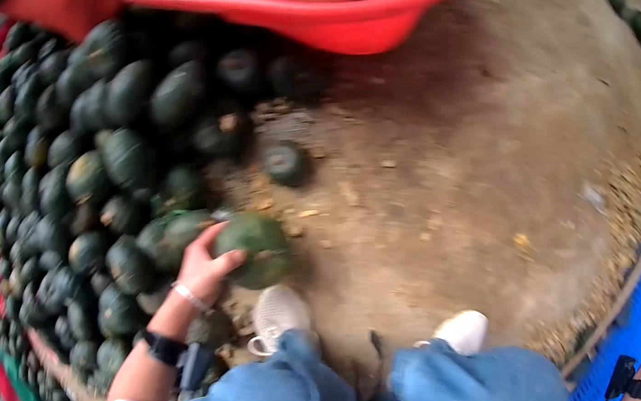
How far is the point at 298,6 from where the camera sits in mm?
249

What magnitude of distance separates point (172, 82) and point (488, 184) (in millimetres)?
563

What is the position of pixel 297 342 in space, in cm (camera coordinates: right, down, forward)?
(-4.1, 23.8, 43.0)

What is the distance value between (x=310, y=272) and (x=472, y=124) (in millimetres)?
407

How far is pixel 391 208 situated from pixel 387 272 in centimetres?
11.7

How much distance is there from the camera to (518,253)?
46.1 centimetres

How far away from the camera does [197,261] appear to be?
341mm

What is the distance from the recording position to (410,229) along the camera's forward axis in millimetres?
481

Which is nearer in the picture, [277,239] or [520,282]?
[277,239]

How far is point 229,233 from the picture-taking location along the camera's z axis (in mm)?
356

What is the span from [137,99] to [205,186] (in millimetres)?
205

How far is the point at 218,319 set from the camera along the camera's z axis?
491mm

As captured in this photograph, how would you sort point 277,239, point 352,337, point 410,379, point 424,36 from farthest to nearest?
1. point 352,337
2. point 424,36
3. point 277,239
4. point 410,379

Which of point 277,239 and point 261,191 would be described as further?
point 261,191

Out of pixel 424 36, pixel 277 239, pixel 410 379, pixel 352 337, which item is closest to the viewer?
pixel 410 379

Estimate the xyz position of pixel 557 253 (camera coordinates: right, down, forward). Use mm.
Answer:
(522, 116, 451)

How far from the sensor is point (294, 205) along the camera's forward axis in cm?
49.7

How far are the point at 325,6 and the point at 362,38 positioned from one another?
14.7 cm

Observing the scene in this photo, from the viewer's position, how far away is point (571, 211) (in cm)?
43.9

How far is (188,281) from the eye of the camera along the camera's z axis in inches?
12.89

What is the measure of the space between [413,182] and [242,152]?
0.31 meters

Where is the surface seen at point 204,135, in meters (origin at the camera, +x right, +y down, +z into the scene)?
(-0.186, -0.104, 0.415)
